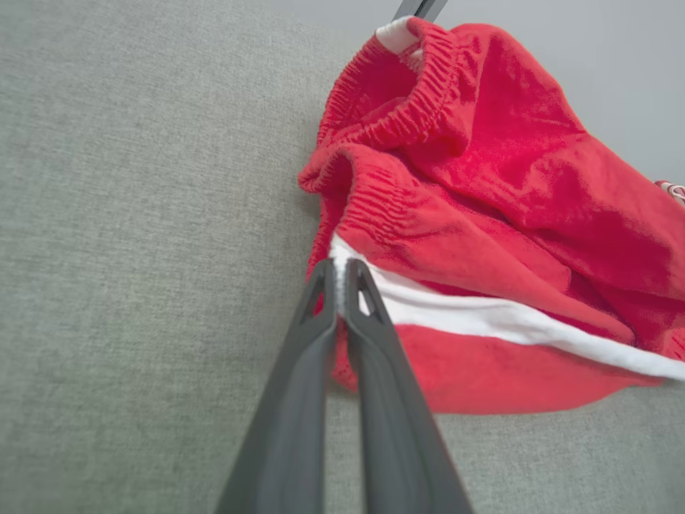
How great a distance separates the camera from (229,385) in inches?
4.99

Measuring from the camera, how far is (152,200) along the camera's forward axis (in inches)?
5.71

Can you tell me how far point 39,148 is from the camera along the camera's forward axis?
5.39 inches

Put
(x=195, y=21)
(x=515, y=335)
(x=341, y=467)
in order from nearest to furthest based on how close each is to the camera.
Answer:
(x=341, y=467), (x=515, y=335), (x=195, y=21)

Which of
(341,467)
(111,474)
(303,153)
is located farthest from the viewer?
(303,153)

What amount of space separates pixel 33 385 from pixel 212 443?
0.058 metres

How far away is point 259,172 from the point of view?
173mm

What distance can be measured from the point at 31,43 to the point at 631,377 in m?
0.371

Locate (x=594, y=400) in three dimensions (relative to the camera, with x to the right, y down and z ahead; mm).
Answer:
(143, 82, 192)

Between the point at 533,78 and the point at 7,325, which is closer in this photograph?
the point at 7,325

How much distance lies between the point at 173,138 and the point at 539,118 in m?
0.181

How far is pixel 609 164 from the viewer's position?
17.3 centimetres

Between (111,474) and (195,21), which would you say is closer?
(111,474)

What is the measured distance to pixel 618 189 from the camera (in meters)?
0.171

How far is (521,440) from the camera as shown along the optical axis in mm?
167

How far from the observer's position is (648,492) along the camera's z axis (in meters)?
0.189

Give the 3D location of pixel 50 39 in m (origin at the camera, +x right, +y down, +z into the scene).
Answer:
(-0.145, -0.108, 0.165)

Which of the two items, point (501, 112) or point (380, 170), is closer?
point (380, 170)

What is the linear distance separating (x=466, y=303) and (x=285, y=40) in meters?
0.230

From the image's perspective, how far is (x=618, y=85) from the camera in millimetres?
637

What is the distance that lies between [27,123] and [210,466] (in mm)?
154

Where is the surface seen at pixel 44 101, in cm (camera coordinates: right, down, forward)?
(-13.0, -6.8, 14.7)

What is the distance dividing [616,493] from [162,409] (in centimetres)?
22.8
